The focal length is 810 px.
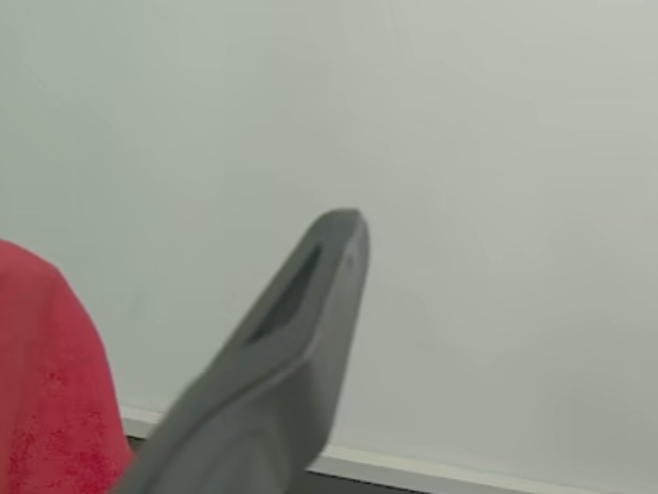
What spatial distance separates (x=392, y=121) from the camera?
0.645 meters

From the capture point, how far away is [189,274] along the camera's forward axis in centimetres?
80.0

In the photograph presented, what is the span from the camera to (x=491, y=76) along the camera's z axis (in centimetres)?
59.3

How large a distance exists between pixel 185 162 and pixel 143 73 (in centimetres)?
8.2

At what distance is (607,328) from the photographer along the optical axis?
63.8cm

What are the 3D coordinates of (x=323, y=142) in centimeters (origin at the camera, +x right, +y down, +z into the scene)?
(-0.6, -8.7, 68.0)

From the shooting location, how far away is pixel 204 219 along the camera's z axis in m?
0.767

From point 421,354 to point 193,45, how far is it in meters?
0.328

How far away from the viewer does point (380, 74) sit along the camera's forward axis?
0.632 m

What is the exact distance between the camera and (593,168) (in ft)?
1.924

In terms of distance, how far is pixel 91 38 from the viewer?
73.6cm

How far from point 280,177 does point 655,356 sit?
1.155 ft

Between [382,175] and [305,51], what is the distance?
116mm

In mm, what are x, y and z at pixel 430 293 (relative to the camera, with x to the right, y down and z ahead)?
(84, 41, 698)

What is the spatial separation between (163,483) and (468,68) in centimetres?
55.6

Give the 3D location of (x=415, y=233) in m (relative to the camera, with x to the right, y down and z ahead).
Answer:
(0.069, -0.012, 0.679)

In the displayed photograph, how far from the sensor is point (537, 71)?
1.884ft
